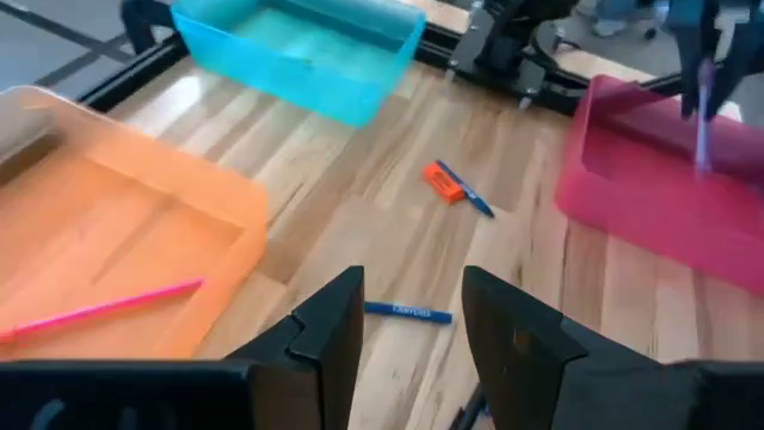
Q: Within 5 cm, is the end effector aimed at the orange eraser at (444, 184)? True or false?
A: False
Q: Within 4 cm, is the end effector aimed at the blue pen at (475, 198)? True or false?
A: False
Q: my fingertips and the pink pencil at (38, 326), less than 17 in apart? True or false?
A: True
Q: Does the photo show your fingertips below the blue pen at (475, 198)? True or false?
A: True
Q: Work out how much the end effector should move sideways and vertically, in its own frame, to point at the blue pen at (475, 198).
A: Right by 3.4 in, down by 2.5 in
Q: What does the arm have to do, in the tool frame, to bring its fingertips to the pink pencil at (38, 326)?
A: Left by 10.5 in, down by 4.5 in, forward by 5.5 in
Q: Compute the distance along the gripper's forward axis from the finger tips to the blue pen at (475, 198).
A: 11.7 in
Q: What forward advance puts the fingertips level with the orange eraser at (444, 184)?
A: 12.1 in
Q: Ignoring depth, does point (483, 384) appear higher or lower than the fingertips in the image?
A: Lower
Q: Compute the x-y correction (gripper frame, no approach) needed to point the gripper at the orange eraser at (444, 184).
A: Right by 2.1 in, down by 2.1 in
